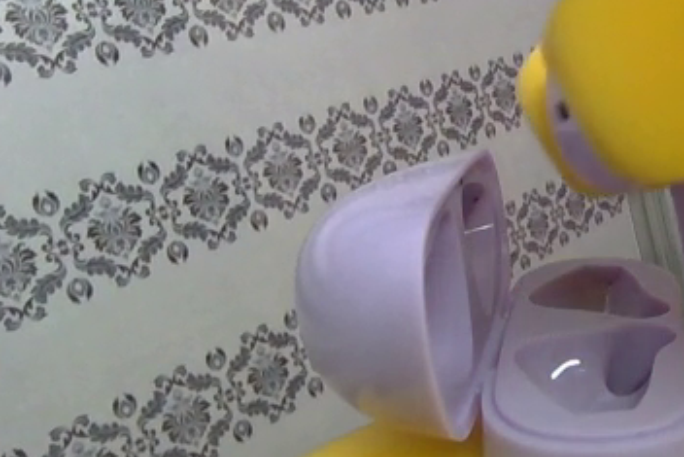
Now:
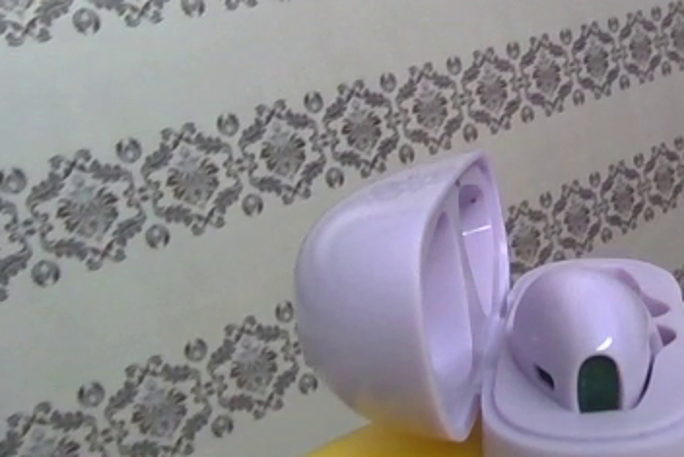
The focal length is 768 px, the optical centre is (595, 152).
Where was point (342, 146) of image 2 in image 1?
[185, 218]
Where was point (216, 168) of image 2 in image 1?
[33, 253]
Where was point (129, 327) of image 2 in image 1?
out of view
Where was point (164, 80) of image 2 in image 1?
out of view
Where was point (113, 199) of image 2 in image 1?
out of view
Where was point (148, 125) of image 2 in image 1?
out of view
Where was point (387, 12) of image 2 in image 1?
[229, 72]
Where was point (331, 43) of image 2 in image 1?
[166, 108]
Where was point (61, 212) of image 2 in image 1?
out of view
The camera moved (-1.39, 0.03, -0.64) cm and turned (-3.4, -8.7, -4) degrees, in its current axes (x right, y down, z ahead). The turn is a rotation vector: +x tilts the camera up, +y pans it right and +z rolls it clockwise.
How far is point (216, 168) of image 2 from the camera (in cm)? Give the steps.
In image 1: (33, 253)
Lens distortion: too large to triangulate
Estimated depth ≈ 49.5 cm
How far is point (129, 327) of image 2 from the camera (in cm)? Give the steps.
In image 1: out of view, so can't triangulate
Estimated depth ≈ 46.4 cm
